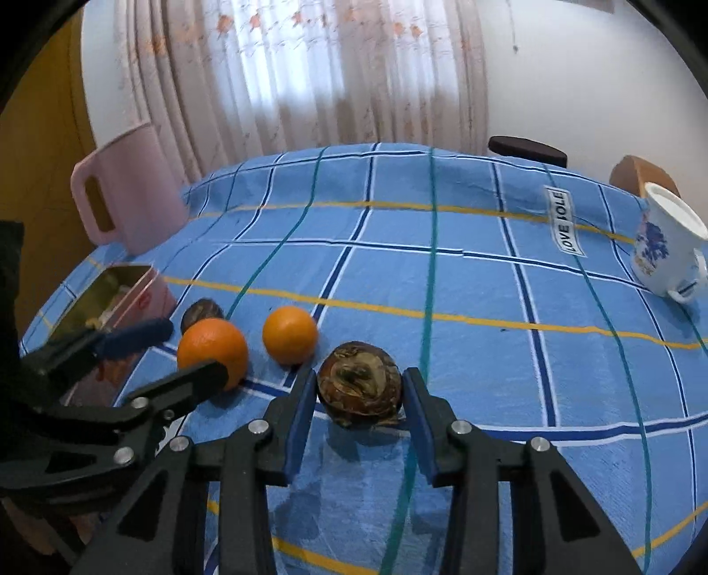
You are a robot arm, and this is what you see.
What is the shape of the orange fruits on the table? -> The orange fruits are round.
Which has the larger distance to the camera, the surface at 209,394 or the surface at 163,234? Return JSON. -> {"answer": "surface at 163,234"}
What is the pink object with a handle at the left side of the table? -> It is a pink pitcher or large mug.
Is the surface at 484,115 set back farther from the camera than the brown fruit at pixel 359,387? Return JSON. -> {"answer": true}
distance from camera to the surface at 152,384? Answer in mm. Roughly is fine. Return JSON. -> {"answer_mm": 86}
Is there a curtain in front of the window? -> Yes, there is.
